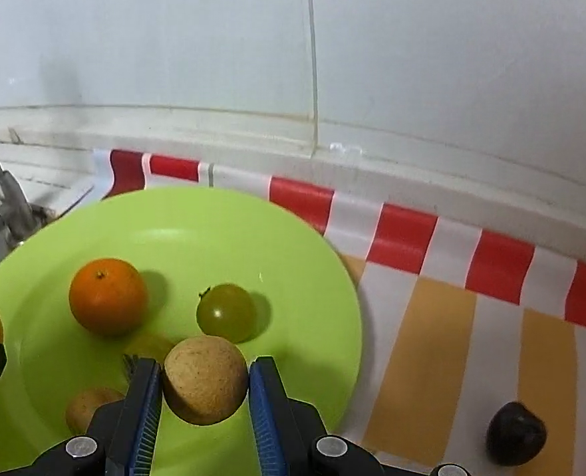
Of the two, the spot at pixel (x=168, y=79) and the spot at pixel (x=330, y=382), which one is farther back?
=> the spot at pixel (x=168, y=79)
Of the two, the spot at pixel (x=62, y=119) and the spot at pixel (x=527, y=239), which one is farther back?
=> the spot at pixel (x=62, y=119)
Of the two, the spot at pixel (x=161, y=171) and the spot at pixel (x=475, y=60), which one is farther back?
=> the spot at pixel (x=161, y=171)
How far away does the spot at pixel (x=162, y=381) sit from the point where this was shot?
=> 11.1 cm
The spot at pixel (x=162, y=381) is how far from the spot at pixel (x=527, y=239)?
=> 22.0 cm
